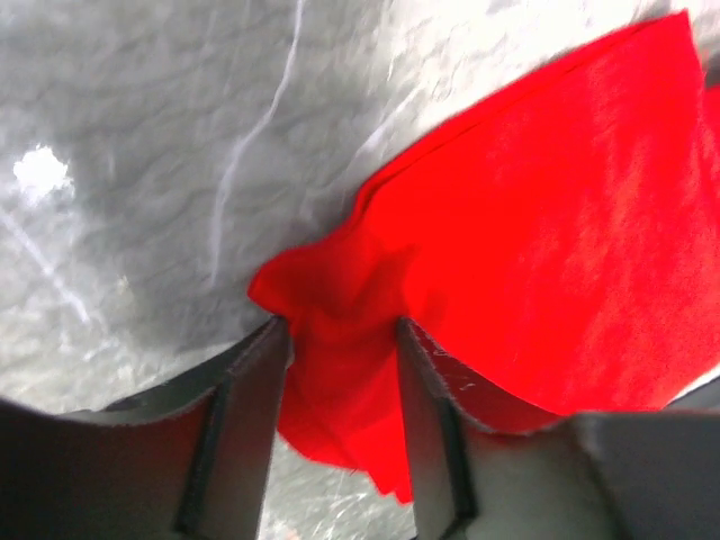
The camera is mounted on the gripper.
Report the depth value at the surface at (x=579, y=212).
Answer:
Approximately 15.4 cm.
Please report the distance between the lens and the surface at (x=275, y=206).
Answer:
Close to 12.4 cm.
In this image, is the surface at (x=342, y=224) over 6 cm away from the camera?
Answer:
yes
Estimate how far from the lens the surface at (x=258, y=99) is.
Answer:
About 10.5 cm from the camera.
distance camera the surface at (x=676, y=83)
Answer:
Approximately 14.5 cm.
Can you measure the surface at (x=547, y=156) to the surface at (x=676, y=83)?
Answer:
About 5.1 cm apart.
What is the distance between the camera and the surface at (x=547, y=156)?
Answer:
Depth: 14.4 cm.
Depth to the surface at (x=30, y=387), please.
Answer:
It's roughly 12.6 cm from the lens.
